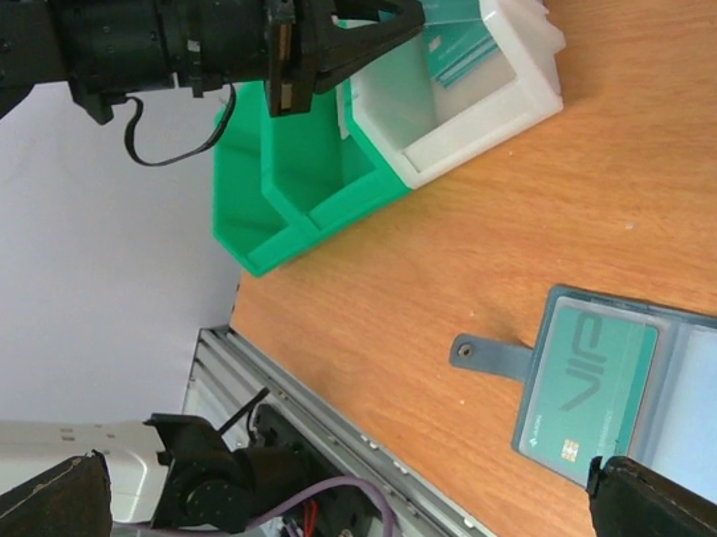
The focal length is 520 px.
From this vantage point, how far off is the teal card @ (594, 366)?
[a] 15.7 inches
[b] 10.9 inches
[b] 10.9 inches
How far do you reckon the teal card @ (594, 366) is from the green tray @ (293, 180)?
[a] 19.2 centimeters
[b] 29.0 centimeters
[b] 29.0 centimeters
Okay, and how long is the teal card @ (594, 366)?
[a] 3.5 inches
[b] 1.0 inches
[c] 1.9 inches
[a] 3.5 inches
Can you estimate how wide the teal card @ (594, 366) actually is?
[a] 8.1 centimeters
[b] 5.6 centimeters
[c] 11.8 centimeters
[b] 5.6 centimeters
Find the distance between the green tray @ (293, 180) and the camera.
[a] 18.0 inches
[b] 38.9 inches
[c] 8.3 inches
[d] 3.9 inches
[a] 18.0 inches
